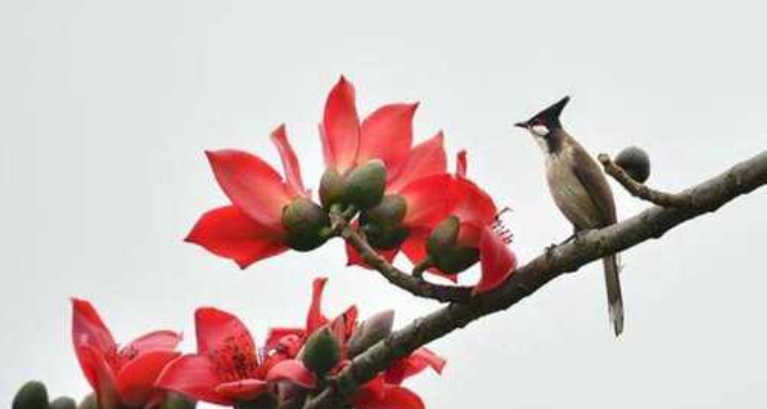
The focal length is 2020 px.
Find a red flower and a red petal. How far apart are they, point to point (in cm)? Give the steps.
Red flower: pixel (251, 204), depth ≈ 162.9 cm
Red petal: pixel (234, 236), depth ≈ 162.7 cm
Offset across the image ≈ 2.9 cm
Depth offset = 162.9 - 162.7 = 0.2 cm
Straight-line distance = sqrt(offset across the image^2 + depth offset^2) = sqrt(2.9^2 + 0.2^2) = 2.9 cm
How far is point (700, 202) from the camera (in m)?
1.39
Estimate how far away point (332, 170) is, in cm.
164.9
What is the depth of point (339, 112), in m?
1.64
